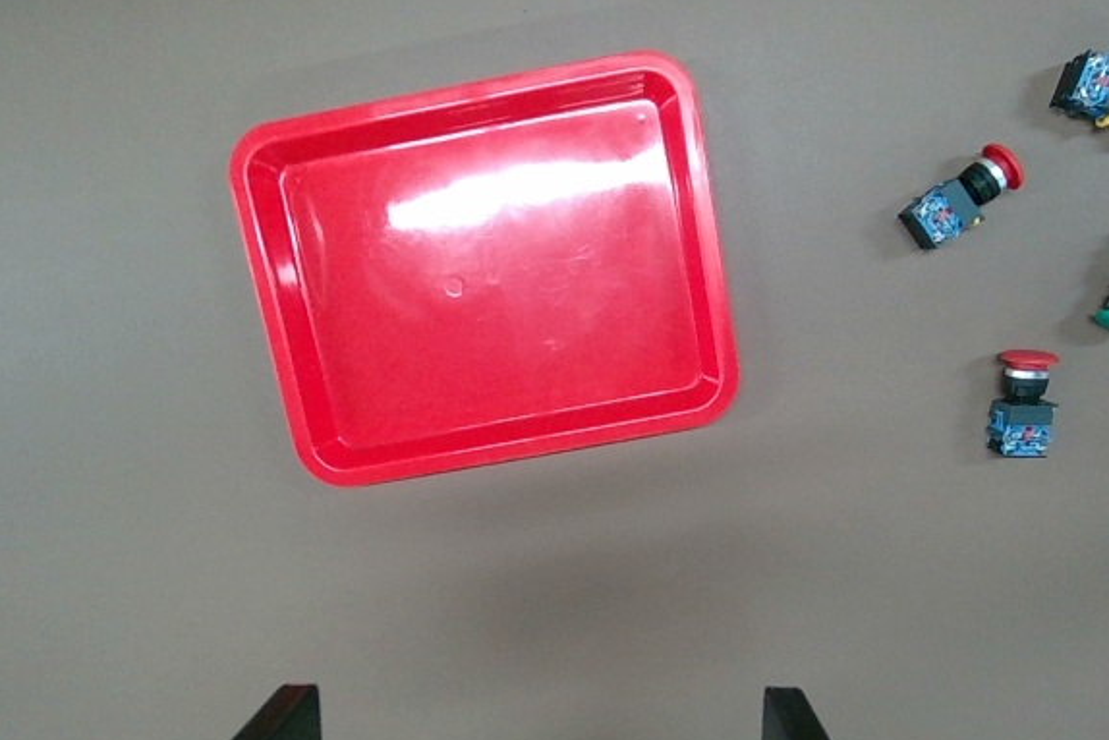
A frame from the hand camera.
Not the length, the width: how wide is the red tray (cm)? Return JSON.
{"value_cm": 33.0}
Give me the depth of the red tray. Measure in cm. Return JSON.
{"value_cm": 55.6}
